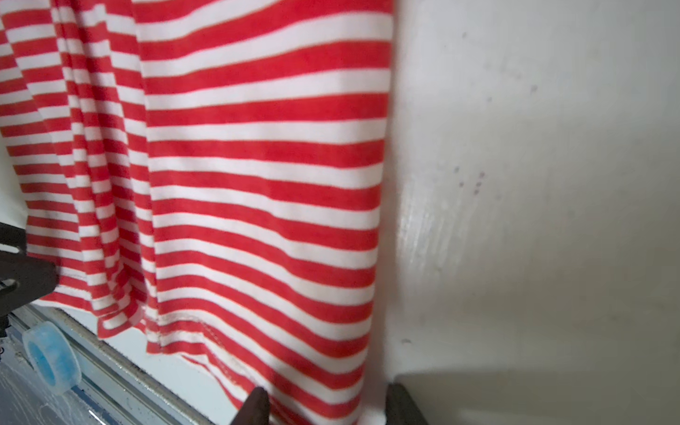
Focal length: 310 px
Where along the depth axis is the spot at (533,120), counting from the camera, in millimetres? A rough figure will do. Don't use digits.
sixty-four millimetres
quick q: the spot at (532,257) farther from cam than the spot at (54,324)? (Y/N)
N
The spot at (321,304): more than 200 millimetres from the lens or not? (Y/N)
N
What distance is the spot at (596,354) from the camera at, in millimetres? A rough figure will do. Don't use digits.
sixty-nine millimetres
